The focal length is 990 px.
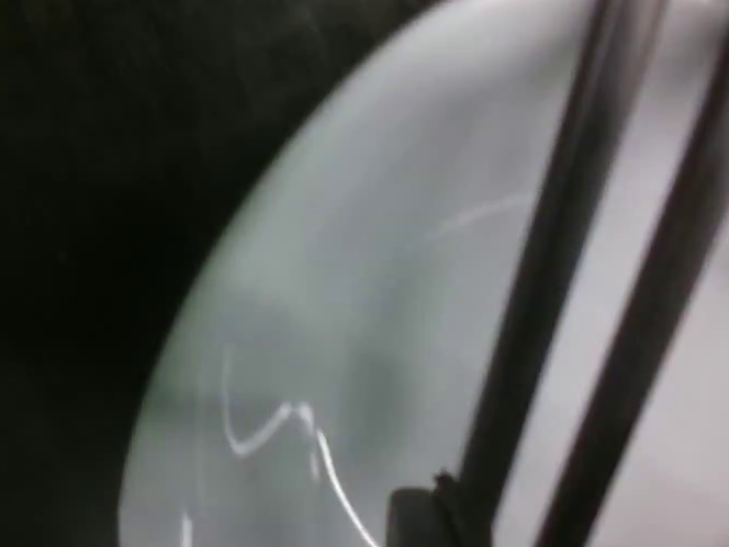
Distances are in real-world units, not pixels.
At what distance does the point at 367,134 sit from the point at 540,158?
27mm

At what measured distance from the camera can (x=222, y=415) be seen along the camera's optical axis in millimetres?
146

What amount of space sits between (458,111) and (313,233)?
26 millimetres

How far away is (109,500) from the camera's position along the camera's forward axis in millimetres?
169

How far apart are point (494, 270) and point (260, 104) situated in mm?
45

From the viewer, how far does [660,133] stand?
154mm

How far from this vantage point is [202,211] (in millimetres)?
162

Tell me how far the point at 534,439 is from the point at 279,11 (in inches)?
3.21

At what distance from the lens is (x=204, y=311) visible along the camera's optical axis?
139 millimetres

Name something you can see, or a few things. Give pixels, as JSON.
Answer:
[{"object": "chopsticks", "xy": [550, 222]}]

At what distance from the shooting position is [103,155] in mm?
159

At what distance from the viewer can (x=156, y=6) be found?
155 millimetres

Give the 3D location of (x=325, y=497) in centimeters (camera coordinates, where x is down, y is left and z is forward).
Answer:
(3.6, 0.6, 16.0)

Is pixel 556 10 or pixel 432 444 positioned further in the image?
pixel 432 444

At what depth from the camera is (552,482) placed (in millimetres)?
172

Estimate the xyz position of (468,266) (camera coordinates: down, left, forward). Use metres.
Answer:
(-0.001, -0.016, 0.157)

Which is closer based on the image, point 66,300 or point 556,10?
point 556,10
